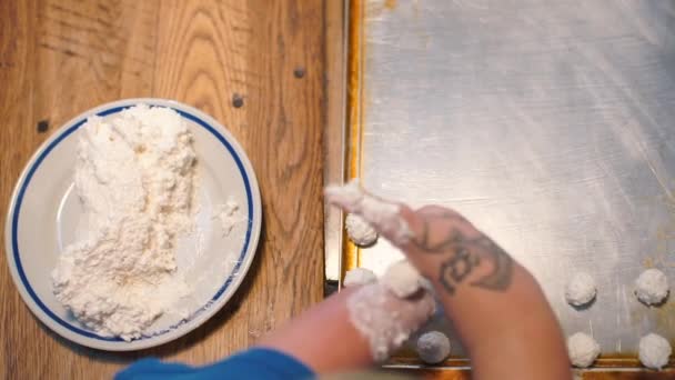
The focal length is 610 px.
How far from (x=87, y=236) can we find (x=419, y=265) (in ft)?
1.22

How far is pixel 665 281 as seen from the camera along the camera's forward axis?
67 centimetres

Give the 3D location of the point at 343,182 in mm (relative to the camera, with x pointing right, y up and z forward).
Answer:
(7, 9, 725)

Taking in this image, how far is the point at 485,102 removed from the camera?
0.75 m

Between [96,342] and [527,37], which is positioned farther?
[527,37]

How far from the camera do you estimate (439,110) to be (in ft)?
2.46

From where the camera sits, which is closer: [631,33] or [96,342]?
[96,342]

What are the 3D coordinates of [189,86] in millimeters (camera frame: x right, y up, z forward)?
(-188, 131, 771)

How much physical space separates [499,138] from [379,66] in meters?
0.17

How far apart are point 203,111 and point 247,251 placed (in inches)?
8.2

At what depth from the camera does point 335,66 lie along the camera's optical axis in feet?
2.55

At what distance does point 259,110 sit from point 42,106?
0.28 meters

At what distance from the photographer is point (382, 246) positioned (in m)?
0.71

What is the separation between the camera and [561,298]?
69 centimetres

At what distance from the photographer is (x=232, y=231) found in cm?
67

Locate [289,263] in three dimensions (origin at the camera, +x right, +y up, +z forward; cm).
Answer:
(-6, -9, 71)

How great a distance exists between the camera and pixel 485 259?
1.56ft

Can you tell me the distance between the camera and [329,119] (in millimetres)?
765

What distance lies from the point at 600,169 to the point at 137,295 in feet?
1.80

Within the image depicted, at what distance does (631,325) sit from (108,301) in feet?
1.88
